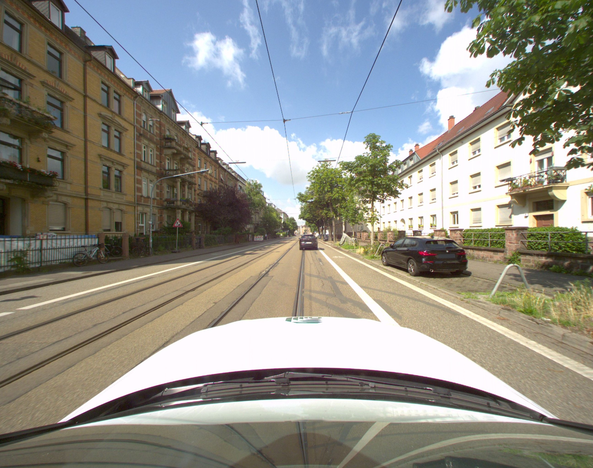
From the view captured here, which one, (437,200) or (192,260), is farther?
(437,200)

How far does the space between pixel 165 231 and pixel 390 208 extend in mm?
34208

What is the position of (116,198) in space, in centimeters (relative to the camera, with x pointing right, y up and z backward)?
(-1670, 306, -2010)

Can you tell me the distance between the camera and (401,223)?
113 ft

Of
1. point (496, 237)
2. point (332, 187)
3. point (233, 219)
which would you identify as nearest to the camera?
point (496, 237)

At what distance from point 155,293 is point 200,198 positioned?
3405 cm

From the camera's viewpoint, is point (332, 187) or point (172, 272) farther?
point (332, 187)

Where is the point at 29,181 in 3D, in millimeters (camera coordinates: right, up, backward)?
(-15958, 2996, -13047)

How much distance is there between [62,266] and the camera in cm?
1022

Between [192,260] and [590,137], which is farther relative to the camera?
[192,260]

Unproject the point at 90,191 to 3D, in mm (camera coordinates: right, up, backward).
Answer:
(-16751, 3247, -17655)

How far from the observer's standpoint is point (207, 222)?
39190mm

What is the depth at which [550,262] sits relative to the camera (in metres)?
7.89

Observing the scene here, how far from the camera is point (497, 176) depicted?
17050mm

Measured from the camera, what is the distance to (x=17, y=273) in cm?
863

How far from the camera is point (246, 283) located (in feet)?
23.1

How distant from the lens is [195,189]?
114ft

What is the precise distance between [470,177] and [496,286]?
17.8 m

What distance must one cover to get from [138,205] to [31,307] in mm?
21376

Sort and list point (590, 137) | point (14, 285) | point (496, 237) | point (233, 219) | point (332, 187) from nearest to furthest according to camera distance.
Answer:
point (590, 137), point (14, 285), point (496, 237), point (233, 219), point (332, 187)

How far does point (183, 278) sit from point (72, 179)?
16303 millimetres

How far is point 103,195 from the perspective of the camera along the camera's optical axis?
18.8 metres

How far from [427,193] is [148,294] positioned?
29.3 m
